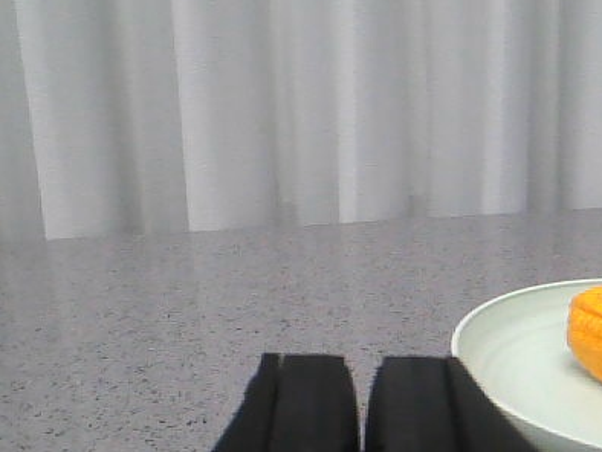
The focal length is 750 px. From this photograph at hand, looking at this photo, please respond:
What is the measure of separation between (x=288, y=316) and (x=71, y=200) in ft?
1.064

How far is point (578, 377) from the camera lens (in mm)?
357

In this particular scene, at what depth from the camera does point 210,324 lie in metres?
0.489

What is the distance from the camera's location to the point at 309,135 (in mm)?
714

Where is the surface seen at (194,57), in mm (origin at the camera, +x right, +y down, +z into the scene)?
(-94, -151, 686)

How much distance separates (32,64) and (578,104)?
0.505 metres

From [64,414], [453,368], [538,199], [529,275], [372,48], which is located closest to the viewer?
[453,368]

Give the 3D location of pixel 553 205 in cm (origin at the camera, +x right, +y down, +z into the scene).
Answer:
(25.3, -2.1, 73.4)

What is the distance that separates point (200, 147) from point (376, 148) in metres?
0.164

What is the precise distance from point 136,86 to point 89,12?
0.240 feet

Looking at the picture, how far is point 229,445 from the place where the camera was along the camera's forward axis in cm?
9.0

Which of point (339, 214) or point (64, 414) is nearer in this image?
point (64, 414)

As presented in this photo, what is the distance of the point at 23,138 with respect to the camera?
72.1 cm

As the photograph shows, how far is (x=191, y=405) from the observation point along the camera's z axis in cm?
37.8

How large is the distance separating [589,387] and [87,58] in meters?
0.532

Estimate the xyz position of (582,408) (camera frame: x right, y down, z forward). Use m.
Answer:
(0.127, 0.083, 0.330)

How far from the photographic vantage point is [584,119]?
0.710m

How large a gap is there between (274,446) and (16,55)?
68.3 centimetres

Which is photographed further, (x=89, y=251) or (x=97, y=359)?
(x=89, y=251)

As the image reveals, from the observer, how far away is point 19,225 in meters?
0.748

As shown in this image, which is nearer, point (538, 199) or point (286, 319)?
point (286, 319)

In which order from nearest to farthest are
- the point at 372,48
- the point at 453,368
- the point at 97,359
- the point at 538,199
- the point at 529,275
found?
the point at 453,368 < the point at 97,359 < the point at 529,275 < the point at 372,48 < the point at 538,199

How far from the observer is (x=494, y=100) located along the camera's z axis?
688 millimetres
